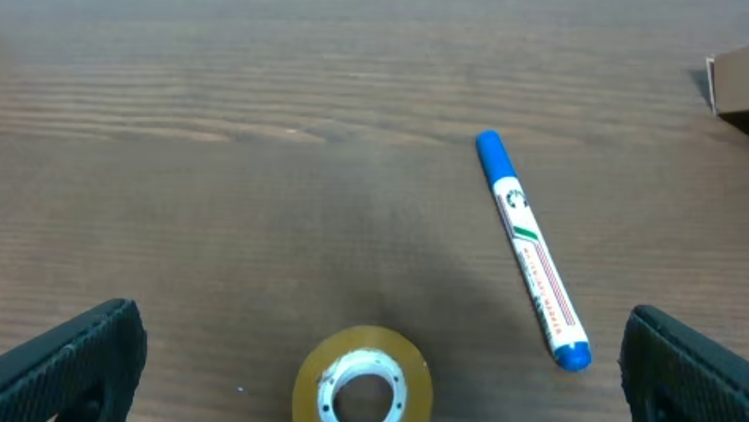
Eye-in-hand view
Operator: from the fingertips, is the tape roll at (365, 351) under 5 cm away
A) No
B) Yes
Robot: A
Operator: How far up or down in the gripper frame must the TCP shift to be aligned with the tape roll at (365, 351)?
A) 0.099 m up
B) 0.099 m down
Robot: B
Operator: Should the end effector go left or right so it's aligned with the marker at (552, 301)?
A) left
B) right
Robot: B
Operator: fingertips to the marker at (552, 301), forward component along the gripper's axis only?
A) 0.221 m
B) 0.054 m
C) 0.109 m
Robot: C
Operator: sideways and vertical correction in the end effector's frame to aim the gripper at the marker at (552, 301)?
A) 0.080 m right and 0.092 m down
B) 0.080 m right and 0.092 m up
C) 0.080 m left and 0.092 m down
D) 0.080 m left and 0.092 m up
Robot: A
